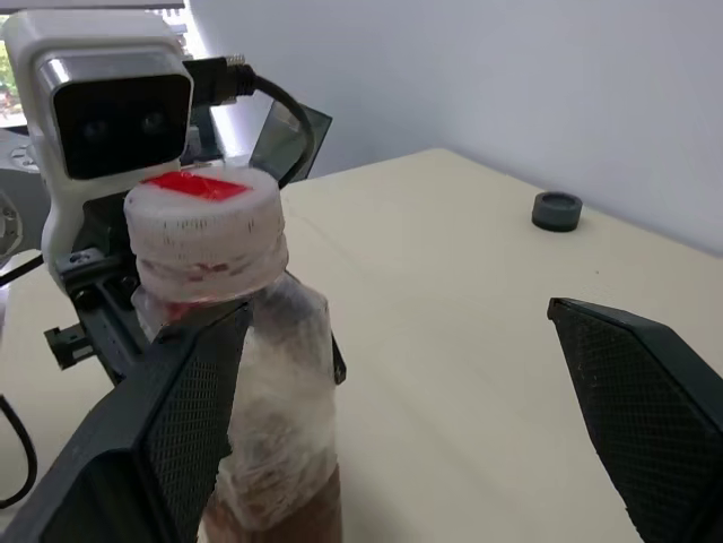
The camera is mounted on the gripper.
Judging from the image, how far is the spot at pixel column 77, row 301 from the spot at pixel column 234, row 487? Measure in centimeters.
8.1 cm
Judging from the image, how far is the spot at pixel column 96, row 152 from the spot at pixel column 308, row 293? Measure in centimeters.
8.4 cm
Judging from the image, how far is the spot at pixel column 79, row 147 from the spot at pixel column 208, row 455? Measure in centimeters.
11.3 cm
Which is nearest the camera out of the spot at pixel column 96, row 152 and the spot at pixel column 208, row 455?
The spot at pixel column 208, row 455
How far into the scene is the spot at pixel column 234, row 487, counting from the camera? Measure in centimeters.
14.6 cm
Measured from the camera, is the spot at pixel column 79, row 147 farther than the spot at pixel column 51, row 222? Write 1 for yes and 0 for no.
0
